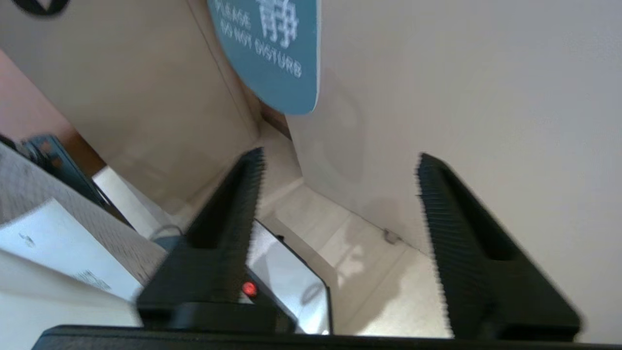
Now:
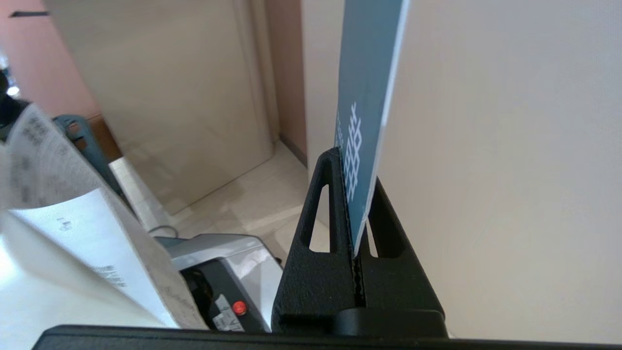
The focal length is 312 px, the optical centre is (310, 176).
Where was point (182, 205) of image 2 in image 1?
[180, 202]
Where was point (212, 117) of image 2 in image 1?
[187, 110]
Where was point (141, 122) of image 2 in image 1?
[116, 129]
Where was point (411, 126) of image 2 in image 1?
[377, 77]
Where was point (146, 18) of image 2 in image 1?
[93, 20]
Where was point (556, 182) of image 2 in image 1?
[525, 105]
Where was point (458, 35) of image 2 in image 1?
out of view
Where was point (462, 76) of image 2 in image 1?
[414, 14]
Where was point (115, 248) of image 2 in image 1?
[90, 254]
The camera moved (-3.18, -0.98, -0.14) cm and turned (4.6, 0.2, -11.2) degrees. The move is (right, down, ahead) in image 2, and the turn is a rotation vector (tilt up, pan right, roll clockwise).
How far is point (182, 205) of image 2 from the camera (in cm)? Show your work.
Match in image 1: (180, 202)
Lens distortion: small
Corrected for the turn = (180, 202) rotated by (-4.6, -0.2, 11.2) degrees = (173, 201)
Shift in x = 173 − 182 = -9 px, too small to triangulate
Estimated depth ≈ 105.6 cm
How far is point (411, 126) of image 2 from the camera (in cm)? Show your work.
Match in image 1: (377, 77)
Lens distortion: small
Corrected for the turn = (377, 77) rotated by (-4.6, -0.2, 11.2) degrees = (390, 118)
Shift in x = 390 − 411 = -21 px
Pixels from centre = 390 − 310 = 80 px
Depth = (focal length × move right − pixels from centre × move ahead) / shift = (312 × (-3.18) − 80 × (-0.14)) / (-21) = (-992.16 − (-11.2)) / (-21) = -980.96 / (-21) = 46.7 cm
